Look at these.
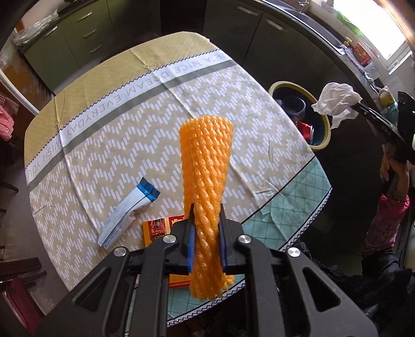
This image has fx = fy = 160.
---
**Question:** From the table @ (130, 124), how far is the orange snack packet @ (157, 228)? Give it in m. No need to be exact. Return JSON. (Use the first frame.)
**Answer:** {"estimate_m": 0.18}

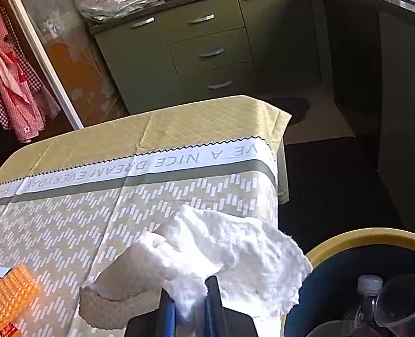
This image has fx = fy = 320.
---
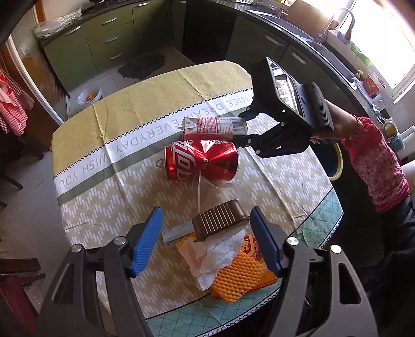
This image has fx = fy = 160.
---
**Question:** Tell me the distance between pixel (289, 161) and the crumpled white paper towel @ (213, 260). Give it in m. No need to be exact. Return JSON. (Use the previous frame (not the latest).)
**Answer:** {"estimate_m": 1.42}

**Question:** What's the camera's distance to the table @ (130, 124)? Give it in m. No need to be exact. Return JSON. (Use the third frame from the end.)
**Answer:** {"estimate_m": 0.25}

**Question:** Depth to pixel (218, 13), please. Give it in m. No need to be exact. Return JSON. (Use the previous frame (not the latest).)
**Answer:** {"estimate_m": 1.66}

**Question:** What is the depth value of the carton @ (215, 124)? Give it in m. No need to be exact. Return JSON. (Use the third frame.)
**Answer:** {"estimate_m": 0.26}

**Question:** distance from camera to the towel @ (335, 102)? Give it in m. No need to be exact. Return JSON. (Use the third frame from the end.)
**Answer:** {"estimate_m": 0.20}

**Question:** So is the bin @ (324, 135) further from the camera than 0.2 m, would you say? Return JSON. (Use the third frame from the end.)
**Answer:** {"estimate": true}

